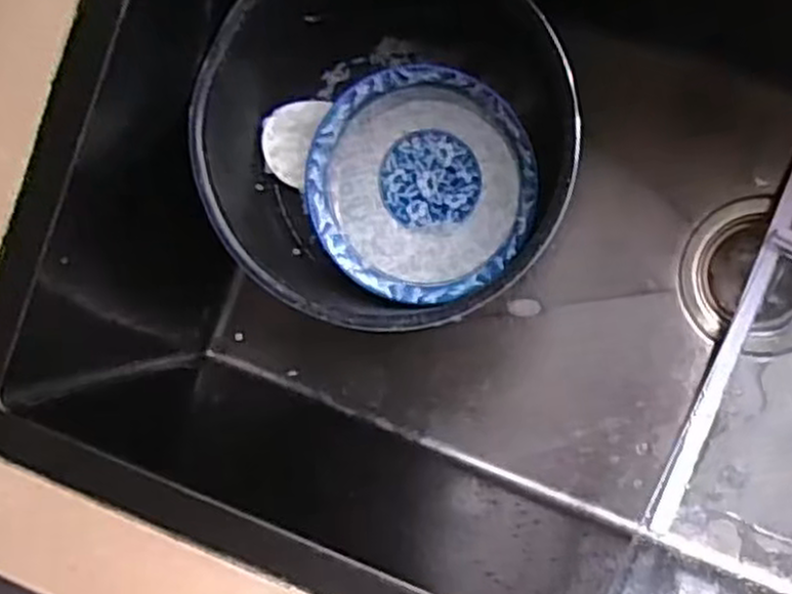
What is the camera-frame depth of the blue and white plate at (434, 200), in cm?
54.4
